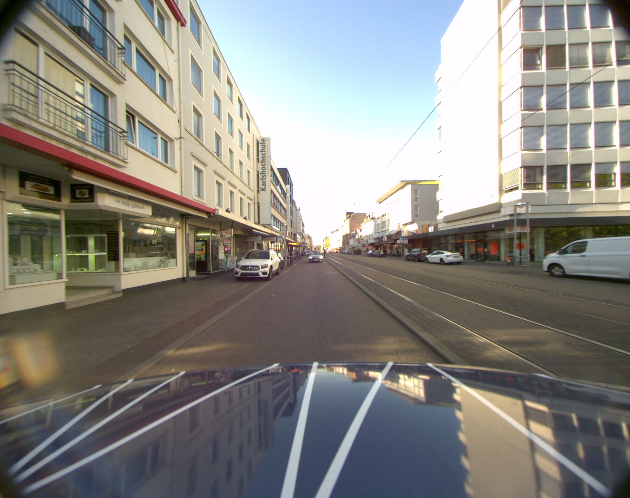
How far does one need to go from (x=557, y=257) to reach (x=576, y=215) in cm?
1124

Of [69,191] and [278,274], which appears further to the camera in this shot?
[278,274]

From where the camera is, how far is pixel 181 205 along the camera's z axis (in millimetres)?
8303

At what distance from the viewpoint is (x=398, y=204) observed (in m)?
46.9

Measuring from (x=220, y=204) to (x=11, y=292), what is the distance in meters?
11.7

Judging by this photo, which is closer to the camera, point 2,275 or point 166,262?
point 2,275

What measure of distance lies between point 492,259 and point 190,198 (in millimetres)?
29276

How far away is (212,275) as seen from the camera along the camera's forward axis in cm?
1407

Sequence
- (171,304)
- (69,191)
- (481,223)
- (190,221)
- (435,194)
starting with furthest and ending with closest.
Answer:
1. (435,194)
2. (481,223)
3. (190,221)
4. (171,304)
5. (69,191)

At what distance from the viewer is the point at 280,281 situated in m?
12.4

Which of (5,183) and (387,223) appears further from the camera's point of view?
(387,223)

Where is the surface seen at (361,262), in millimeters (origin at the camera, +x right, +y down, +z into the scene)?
(5055, 1249, 24729)

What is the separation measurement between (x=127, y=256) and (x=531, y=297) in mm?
15095

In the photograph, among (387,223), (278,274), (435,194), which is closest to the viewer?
(278,274)

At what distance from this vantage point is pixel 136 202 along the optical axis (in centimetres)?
650

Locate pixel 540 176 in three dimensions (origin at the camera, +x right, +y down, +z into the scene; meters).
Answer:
(18.28, -6.09, 18.02)

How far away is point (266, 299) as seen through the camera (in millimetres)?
7887

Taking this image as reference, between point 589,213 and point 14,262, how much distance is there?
31.9 meters

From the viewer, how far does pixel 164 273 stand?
31.6 ft

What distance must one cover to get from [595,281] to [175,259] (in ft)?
65.3

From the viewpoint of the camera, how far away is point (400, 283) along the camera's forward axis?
10.1 metres

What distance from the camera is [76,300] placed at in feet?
20.8

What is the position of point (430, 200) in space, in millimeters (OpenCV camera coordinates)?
(19588, -8791, 38040)
